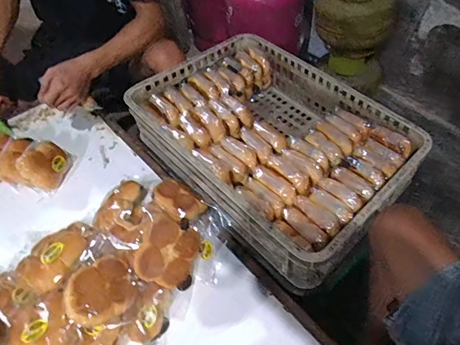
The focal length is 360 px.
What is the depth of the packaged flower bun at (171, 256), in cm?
68.9
